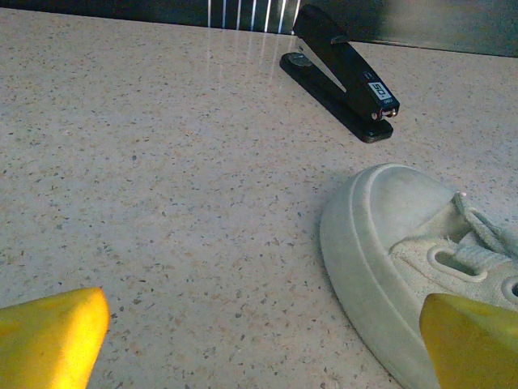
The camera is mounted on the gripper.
From the end effector fingertips to the shoe at (403, 238) it is 9.5 cm.
